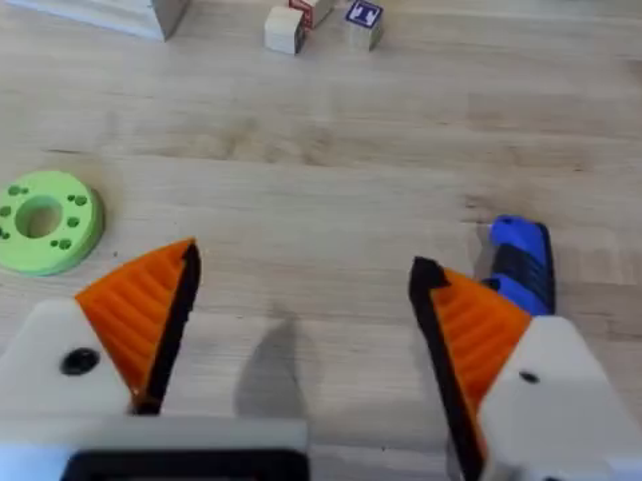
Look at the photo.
Comparing the blue screwdriver located at (x=522, y=265) with the spot at (x=520, y=142), the nearer to the camera is the blue screwdriver located at (x=522, y=265).
The spot at (x=63, y=155) lies at roughly 43 cm from the camera.
As the crow flies, the spot at (x=520, y=142) to the blue screwdriver located at (x=522, y=265) is 14 cm.
The spot at (x=356, y=70) appears at a camera distance of 47 cm.
The distance between the camera and the spot at (x=74, y=126) comes out to 44 cm.
